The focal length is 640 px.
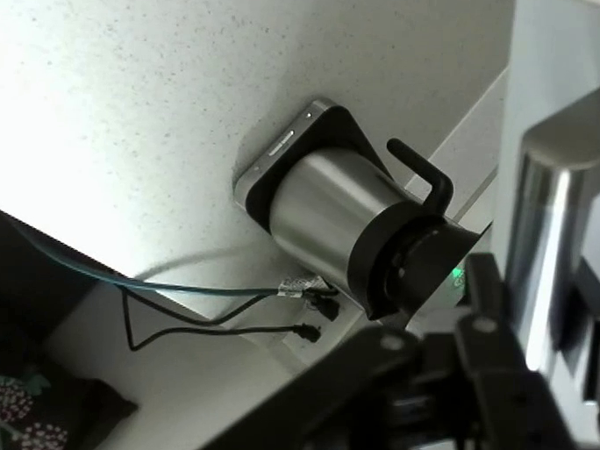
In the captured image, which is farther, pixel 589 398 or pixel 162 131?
pixel 162 131

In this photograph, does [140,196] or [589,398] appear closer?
[589,398]

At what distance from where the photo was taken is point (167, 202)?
734 millimetres

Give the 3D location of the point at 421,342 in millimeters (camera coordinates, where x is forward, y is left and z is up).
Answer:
(122, -23, -23)

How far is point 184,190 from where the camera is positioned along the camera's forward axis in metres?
0.739

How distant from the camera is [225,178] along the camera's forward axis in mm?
766

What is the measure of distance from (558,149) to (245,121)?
65.1 centimetres

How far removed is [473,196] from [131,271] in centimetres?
49.6

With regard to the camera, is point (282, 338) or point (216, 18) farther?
point (282, 338)

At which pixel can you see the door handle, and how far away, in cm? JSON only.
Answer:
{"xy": [593, 129], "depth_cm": 11.0}

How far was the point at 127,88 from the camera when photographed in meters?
0.645

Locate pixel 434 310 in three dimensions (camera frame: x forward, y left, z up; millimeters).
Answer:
(604, -129, -83)

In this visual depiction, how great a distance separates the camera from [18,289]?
1.119 metres

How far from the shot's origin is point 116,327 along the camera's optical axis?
1.155 meters

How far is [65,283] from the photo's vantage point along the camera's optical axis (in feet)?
3.817

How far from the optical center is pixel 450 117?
961 mm

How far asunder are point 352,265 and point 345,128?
7.25 inches

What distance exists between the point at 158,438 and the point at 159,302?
30.7 cm
